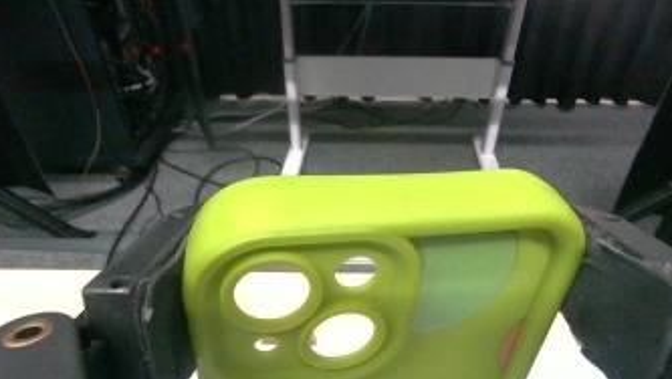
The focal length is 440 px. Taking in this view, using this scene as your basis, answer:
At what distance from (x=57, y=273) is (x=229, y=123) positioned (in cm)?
161.1

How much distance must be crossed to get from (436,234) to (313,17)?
5.922 feet

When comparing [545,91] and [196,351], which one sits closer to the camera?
[196,351]

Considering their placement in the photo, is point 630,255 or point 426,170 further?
point 426,170

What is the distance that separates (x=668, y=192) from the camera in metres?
1.131

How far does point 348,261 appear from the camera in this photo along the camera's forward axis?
7.4 cm

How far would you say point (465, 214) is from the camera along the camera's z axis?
0.072 meters

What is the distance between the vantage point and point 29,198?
144.5cm

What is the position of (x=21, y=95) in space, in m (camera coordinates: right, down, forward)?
(-0.901, -0.269, 1.265)

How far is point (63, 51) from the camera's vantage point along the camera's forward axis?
1.262m

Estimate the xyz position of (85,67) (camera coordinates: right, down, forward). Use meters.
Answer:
(-0.745, -0.364, 1.319)

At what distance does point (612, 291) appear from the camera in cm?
7.6

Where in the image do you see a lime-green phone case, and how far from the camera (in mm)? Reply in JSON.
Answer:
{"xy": [388, 297], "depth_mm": 77}

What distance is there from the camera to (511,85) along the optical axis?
6.827ft

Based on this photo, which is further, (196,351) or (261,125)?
(261,125)

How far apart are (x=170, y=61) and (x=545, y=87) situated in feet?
5.599

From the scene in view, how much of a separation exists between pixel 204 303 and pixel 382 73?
62.19 inches

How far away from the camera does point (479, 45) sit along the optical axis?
1.874m
